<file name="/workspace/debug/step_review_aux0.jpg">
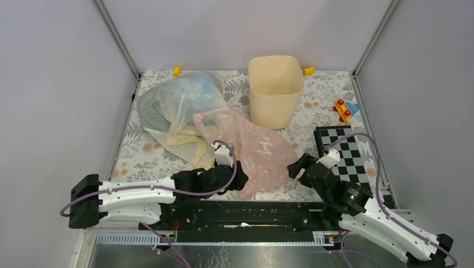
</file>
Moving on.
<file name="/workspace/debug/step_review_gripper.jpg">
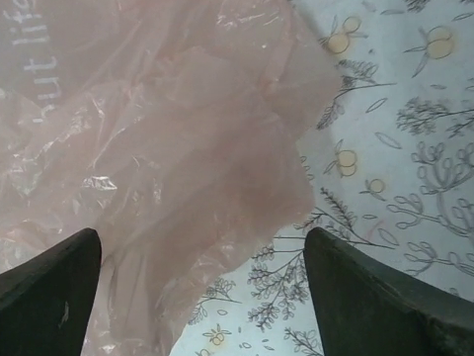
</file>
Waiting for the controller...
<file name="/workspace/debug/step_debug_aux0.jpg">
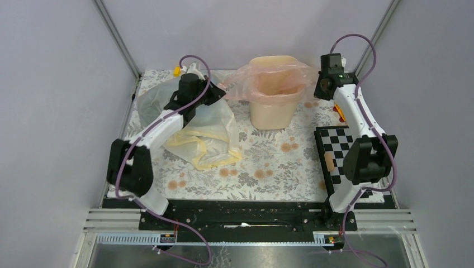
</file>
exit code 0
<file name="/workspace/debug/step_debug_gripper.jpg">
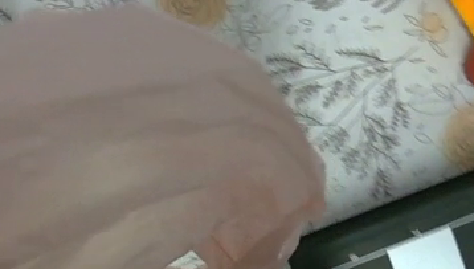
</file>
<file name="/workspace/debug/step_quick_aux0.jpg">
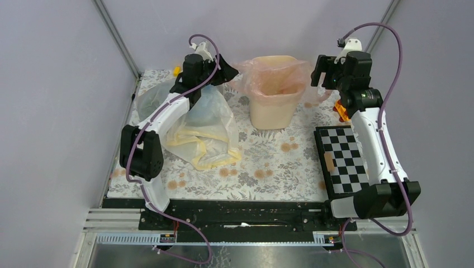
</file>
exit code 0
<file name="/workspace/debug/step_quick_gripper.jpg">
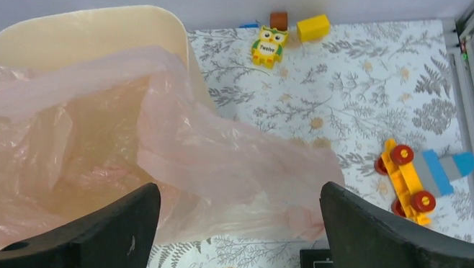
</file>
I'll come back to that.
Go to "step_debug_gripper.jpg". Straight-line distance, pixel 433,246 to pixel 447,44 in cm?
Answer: 11.6 centimeters.
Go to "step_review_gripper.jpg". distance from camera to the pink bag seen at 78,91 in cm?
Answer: 25.0 centimeters.
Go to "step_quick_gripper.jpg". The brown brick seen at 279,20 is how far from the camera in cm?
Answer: 54.2 centimeters.
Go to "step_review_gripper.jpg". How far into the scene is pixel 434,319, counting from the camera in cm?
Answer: 7.4 centimeters.
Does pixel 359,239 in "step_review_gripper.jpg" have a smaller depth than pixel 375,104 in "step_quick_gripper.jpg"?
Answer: Yes.
